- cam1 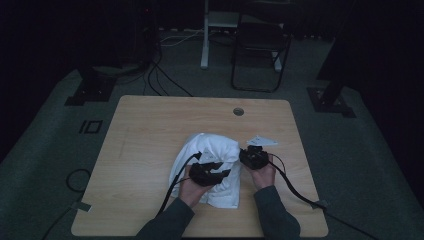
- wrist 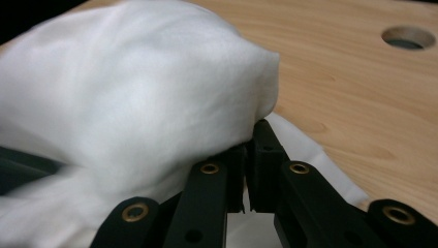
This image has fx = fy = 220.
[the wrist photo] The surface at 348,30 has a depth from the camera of 28.5 centimeters.
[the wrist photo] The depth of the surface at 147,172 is 8.5 centimeters.
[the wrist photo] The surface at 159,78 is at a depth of 8.1 centimeters.
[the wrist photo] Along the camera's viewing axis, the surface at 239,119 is 8.7 centimeters out.
